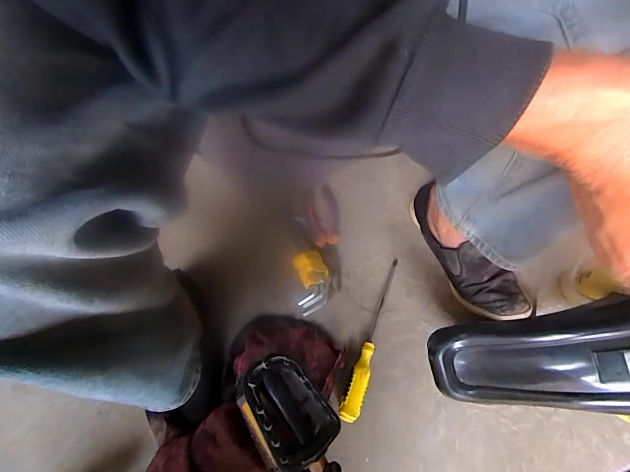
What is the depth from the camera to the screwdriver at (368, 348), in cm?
53.2
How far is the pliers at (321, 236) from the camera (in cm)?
61.5
